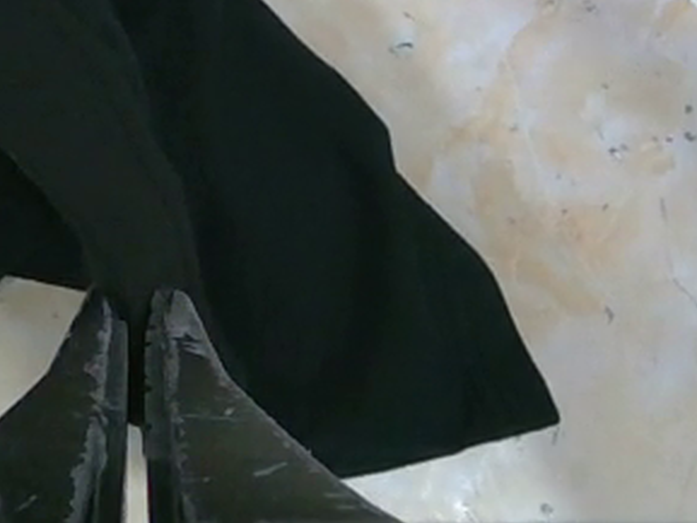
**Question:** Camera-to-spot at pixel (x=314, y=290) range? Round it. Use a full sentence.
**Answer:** The camera sees the spot at pixel (x=314, y=290) at a depth of 25 cm.

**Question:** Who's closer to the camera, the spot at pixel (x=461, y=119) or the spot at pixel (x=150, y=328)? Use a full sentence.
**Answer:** Out of the spot at pixel (x=461, y=119) and the spot at pixel (x=150, y=328), closest to the camera is the spot at pixel (x=150, y=328).

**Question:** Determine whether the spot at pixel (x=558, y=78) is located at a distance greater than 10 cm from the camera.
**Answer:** yes

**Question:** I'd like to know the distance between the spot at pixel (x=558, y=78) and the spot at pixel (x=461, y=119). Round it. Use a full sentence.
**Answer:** Between the spot at pixel (x=558, y=78) and the spot at pixel (x=461, y=119), the distance is 3 cm.

